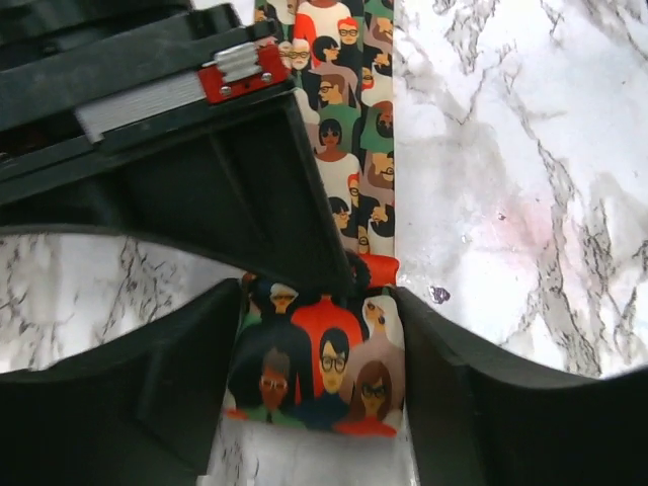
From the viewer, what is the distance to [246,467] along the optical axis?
148 millimetres

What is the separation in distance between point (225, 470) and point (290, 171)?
113 mm

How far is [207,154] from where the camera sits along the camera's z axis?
113mm

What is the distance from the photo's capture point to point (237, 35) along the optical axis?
0.282 feet

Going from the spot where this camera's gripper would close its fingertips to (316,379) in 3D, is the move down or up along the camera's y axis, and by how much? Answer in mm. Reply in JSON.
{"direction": "down", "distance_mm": 23}

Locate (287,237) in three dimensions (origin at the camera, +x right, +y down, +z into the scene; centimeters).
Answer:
(-1.3, -0.3, 13.0)

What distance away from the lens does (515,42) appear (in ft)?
0.715

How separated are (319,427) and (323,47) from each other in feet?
0.558

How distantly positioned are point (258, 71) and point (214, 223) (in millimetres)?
51

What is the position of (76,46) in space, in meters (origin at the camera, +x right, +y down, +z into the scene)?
(-0.056, -0.045, 0.088)

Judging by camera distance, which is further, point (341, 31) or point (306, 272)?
point (341, 31)

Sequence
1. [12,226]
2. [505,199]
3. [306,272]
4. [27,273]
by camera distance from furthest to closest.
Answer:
[505,199] > [27,273] > [306,272] > [12,226]

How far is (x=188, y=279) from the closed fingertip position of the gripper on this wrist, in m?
0.055

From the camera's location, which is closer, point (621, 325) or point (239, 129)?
point (239, 129)

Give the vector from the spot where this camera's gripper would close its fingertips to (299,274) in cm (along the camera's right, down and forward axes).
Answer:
(-0.3, -0.9, -1.3)

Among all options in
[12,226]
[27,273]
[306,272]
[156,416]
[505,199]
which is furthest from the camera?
[505,199]

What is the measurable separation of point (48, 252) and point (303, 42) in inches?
5.94

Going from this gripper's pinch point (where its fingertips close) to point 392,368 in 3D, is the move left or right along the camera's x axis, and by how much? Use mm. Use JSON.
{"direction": "right", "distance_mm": 28}

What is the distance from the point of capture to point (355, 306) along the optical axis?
13.7cm

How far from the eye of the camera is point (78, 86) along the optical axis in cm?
8.5

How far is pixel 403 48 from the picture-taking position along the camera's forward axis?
8.33 inches

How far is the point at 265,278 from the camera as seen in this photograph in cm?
13.8

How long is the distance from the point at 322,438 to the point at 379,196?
10.2 centimetres

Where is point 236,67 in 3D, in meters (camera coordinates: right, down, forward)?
(-0.020, -0.041, 0.089)

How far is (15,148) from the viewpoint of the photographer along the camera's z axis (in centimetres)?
9.9

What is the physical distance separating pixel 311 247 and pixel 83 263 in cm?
10.4

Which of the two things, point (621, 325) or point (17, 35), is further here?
point (621, 325)
